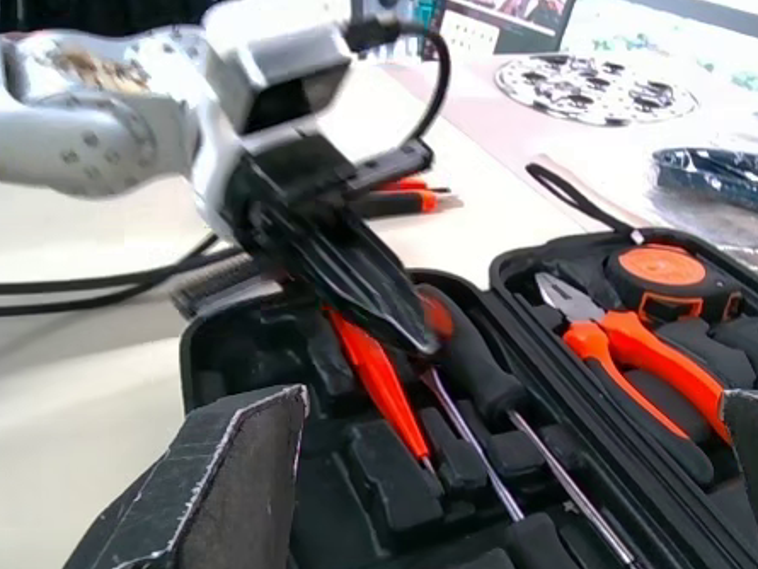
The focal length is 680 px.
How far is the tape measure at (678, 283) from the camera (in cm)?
35.3
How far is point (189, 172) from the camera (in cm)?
30.2
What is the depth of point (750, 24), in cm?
86.0
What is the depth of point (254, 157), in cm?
25.8
